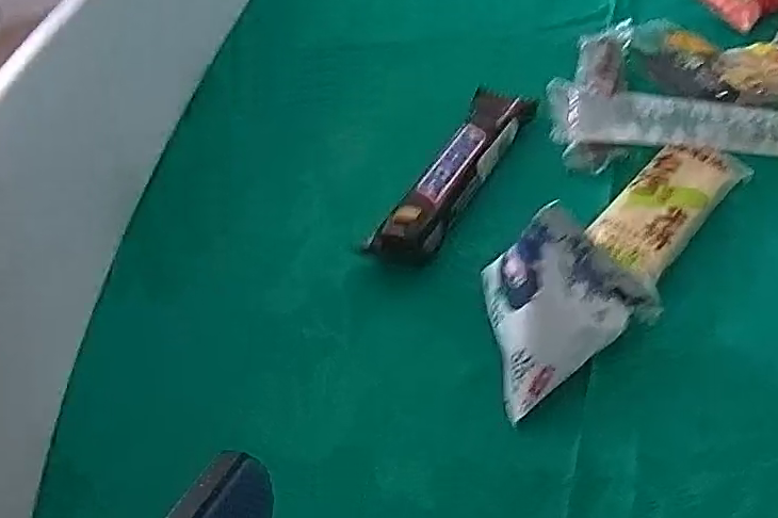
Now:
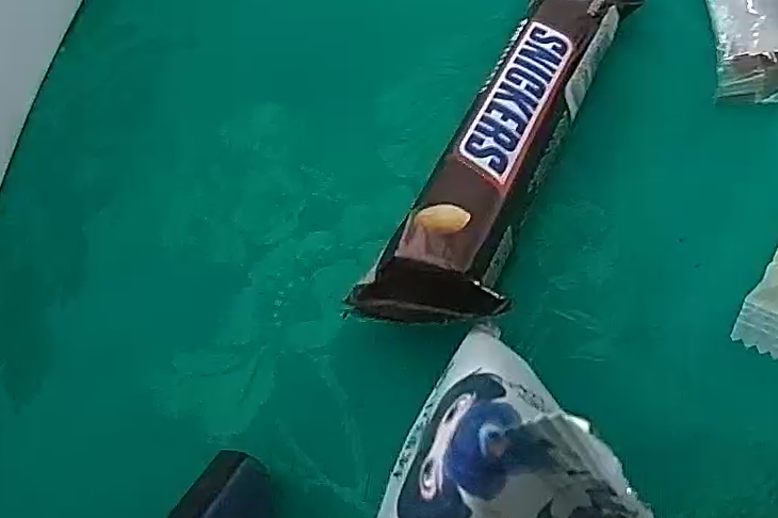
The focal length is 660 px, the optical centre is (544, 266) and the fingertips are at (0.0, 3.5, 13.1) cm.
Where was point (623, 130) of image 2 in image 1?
[513, 187]
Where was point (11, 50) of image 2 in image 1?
[153, 115]
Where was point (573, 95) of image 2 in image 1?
[484, 166]
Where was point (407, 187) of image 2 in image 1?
[390, 204]
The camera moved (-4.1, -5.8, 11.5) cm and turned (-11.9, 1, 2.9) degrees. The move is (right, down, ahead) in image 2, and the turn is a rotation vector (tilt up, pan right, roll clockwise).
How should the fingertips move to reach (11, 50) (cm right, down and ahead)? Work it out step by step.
Same point in image 1: (153, 115)
Lens distortion: too large to triangulate
Depth ≈ 14.9 cm
Right of the camera ≈ -17.0 cm
Down from the camera ≈ -6.9 cm
From the fingertips = (right, down, depth) - fingertips = (-17.0, -6.9, 14.9) - (0.0, 3.5, 13.1) = (-17.0, -10.4, 1.8) cm
If I closed now, would that point be between the fingertips? no
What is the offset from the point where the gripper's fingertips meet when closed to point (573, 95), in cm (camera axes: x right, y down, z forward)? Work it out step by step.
Same point in image 1: (484, 166)
Lens distortion: small
Corrected for the turn = (484, 166) rotated by (11.9, -1, -2.9) degrees = (460, 23)
Disparity in x = 460 - 573 = -113 px
Pixels from centre = 460 - 544 = -84 px
Depth = (focal length * move right - pixels from centre * move ahead) / disparity = (660 * (-4.1) - (-84) * 11.5) / (-113) = (-2706 - (-966)) / (-113) = -1740 / (-113) = 15.4 cm
Right of the camera = (x - centre x) * depth / focal length = (573 - 544) * 15.4 / 660 = 0.7 cm
Down from the camera = (y - centre y) * depth / focal length = (95 - 266) * 15.4 / 660 = -4.0 cm
From the fingertips = (right, down, depth) - fingertips = (0.7, -4.0, 15.4) - (0.0, 3.5, 13.1) = (0.7, -7.5, 2.3) cm
If I closed now, would that point be between the fingertips? no
